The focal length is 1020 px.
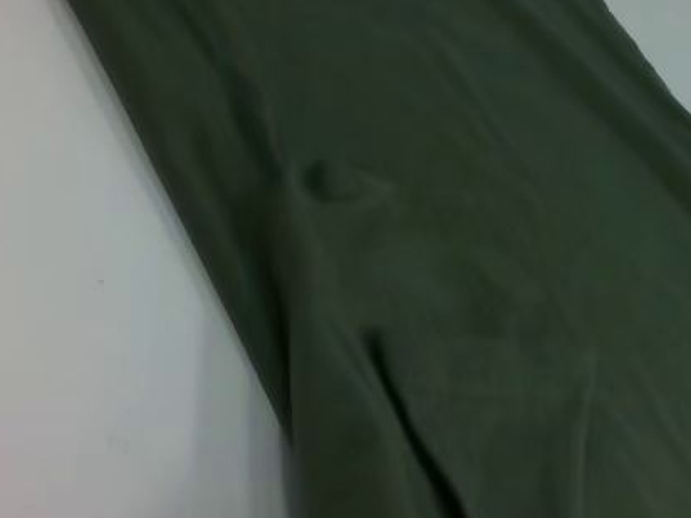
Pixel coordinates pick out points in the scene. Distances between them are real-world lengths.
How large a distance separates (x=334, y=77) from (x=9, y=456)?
0.751 feet

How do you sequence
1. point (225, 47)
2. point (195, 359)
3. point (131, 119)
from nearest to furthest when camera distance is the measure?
point (195, 359) < point (131, 119) < point (225, 47)

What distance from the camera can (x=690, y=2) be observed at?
98.4 centimetres

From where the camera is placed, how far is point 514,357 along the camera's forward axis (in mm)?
340

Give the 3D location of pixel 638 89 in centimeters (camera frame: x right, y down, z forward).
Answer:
(18.6, -10.8, 64.4)

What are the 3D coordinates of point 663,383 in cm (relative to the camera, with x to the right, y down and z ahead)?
(12.3, 4.8, 39.1)

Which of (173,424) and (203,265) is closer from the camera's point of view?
(173,424)

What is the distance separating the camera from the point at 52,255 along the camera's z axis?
25.5cm

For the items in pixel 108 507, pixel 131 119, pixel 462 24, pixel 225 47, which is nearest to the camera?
pixel 108 507

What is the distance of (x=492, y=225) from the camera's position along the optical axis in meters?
0.395

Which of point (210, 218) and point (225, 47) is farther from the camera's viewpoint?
point (225, 47)

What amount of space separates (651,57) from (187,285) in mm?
560

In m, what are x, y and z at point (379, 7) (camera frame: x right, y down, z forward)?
(0.016, -0.120, 0.485)

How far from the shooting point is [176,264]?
28.2 cm

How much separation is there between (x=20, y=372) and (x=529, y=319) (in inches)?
7.55

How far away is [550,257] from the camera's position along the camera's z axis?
16.01 inches

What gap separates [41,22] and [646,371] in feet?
0.817

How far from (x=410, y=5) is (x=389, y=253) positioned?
0.214 meters

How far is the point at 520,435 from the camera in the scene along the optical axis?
31.1 cm

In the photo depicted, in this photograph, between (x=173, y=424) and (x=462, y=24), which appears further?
(x=462, y=24)

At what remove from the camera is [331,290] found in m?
0.302

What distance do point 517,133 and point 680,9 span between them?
0.537 metres

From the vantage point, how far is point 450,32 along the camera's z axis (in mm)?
519
